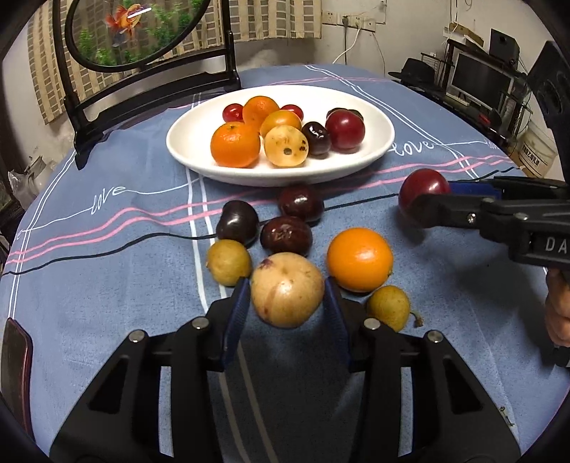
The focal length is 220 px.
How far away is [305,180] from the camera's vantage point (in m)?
0.155

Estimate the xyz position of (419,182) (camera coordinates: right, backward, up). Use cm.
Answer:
(8.3, -11.5, 2.7)

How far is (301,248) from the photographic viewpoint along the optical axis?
0.130m

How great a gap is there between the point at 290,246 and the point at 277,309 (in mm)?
39

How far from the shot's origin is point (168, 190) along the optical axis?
0.629 feet

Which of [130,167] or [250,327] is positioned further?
[130,167]

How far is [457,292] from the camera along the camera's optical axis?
115 millimetres

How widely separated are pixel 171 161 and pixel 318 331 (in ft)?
0.744

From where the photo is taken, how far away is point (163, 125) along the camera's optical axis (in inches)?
11.70

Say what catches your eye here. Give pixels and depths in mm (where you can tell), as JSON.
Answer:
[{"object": "white plate", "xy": [378, 150]}, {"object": "yellow fruit", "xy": [287, 289], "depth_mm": 101}]

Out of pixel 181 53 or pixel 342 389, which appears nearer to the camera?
pixel 342 389

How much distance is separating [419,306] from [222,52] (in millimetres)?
476

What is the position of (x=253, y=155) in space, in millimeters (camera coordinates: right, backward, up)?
(-27, -182, 61)

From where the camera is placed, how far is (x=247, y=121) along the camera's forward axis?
8.87 inches

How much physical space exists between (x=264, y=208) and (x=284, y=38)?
107.6 centimetres

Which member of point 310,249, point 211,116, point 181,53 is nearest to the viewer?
point 310,249

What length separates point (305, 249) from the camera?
131 mm

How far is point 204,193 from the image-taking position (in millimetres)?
186
